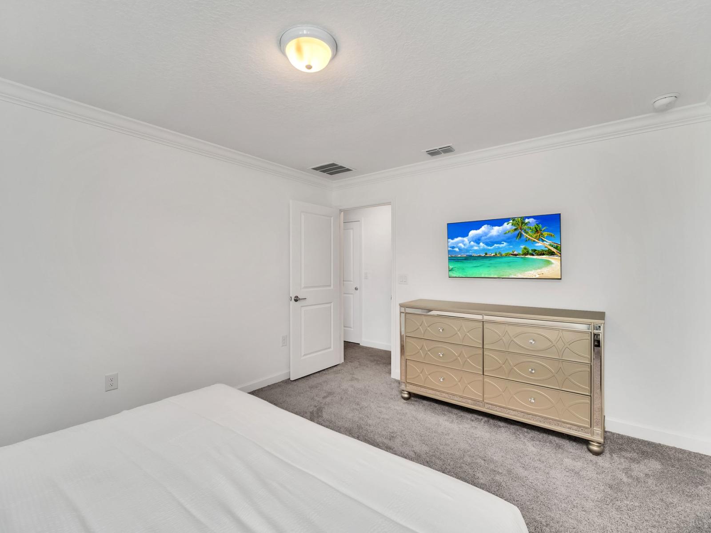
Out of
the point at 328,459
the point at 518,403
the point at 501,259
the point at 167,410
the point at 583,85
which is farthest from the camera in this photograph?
the point at 501,259

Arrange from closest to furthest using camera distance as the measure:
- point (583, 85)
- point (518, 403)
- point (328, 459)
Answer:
point (328, 459) < point (583, 85) < point (518, 403)

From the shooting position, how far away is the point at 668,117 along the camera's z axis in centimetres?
245

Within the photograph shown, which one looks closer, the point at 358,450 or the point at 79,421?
the point at 358,450

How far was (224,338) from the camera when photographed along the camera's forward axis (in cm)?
327

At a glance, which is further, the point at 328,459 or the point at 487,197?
the point at 487,197

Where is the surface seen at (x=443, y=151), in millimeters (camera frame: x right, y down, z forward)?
(882, -1149, 3281)

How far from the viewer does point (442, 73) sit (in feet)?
6.38

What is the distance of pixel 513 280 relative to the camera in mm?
3117

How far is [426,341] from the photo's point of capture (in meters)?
3.14

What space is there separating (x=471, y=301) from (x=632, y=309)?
1.26 m

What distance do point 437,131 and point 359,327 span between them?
140 inches

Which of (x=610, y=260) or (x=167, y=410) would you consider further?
(x=610, y=260)

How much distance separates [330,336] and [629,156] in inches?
139

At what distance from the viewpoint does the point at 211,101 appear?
2.28 meters

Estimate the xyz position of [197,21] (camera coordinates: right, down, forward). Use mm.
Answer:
(-741, -1147, 1538)

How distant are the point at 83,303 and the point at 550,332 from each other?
3.47 m

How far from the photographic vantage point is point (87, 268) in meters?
2.38

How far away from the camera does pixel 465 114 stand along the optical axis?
2.47 m

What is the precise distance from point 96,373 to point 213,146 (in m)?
2.13

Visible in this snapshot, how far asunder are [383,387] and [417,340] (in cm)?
80

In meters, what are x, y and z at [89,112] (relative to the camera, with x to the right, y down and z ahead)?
(-1.91, -1.11, 2.36)

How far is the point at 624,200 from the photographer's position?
2.63 metres
